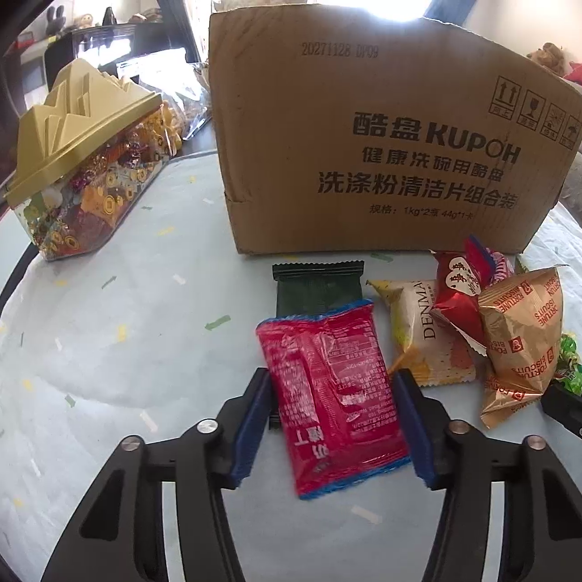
Is the red snack packet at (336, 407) under 30 millimetres across? Answer yes or no.
Answer:
No
If the cardboard box at (361, 130) is your reference, is the red snack packet up or down in this image?
Answer:
Down
